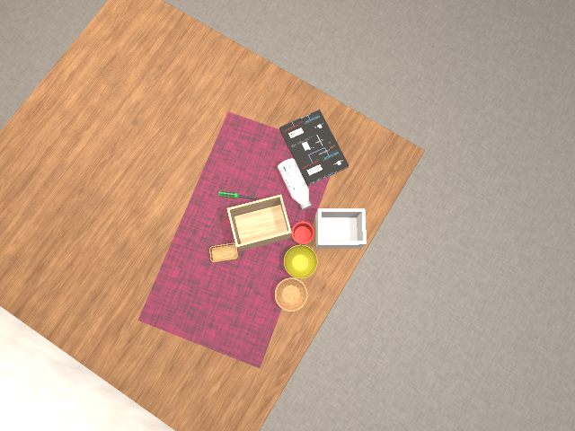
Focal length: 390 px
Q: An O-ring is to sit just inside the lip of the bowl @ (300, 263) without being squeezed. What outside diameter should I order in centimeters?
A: 8.9
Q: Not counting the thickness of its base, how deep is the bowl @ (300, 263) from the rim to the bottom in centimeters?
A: 3.8
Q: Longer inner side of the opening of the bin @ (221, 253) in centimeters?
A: 7.2
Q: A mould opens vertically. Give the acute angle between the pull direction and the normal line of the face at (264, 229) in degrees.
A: 0
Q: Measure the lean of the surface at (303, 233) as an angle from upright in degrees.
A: 90
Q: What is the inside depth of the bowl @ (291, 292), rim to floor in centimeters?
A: 2.8
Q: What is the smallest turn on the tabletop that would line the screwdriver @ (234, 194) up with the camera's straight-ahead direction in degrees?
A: 82
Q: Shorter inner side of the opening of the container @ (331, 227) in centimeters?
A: 7.9
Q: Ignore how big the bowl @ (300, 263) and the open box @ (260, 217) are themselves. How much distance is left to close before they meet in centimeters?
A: 2.9
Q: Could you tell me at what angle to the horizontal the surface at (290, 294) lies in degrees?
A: 0
